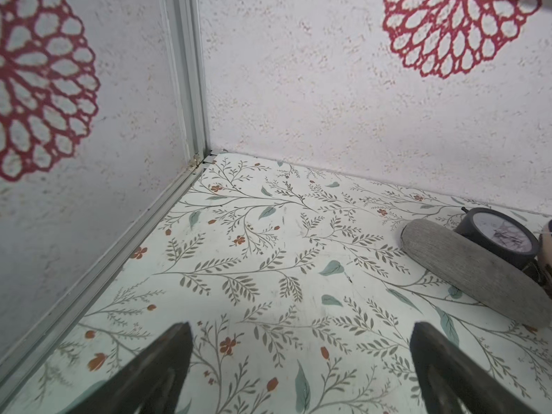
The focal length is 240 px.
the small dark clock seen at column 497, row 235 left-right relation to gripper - right
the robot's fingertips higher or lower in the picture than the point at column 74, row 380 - higher
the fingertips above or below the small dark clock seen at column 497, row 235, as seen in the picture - below
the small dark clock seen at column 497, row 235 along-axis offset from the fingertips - 199 mm
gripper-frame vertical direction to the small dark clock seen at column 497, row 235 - down
